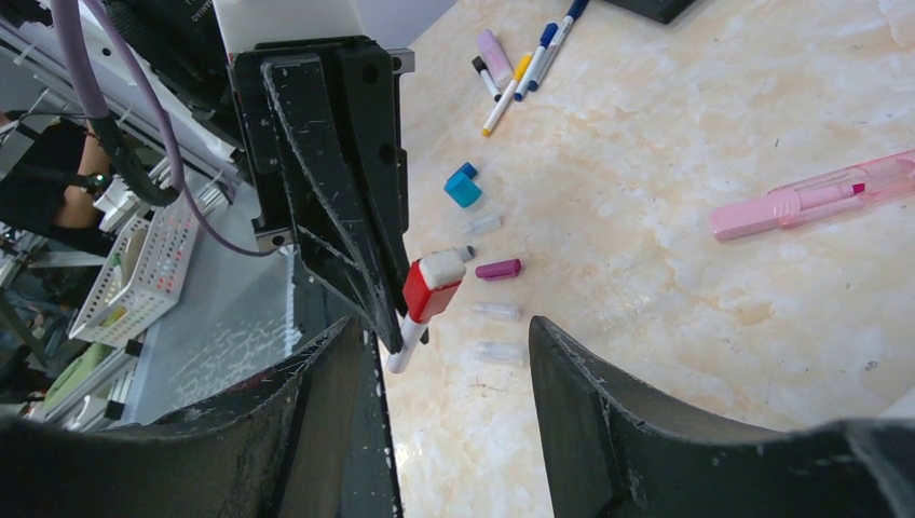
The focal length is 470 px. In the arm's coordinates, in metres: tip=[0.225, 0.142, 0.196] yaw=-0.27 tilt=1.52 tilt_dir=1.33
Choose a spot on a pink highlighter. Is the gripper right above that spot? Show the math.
Pink highlighter: pixel (840, 191)
Where the gripper would land: (629, 455)
Gap right in the picture: about 0.156 m
Gap up in the picture: about 0.119 m
Picture right, in the arm's axes = (cos(yaw), sin(yaw)) = (cos(-0.27), sin(-0.27)) = (0.964, -0.267)
Picture up, in the arm's axes = (-sin(yaw), cos(yaw)) = (0.267, 0.964)
Move = gap right * picture right + gap up * picture up = 0.156 * (0.964, -0.267) + 0.119 * (0.267, 0.964) = (0.182, 0.073) m
Target = tip + move = (0.225, 0.142) + (0.182, 0.073) = (0.407, 0.215) m
Length of the move = sqrt(0.182^2 + 0.073^2) = 0.196 m
Lined up (within 0.02 m)? 0.196 >= 0.02, so no
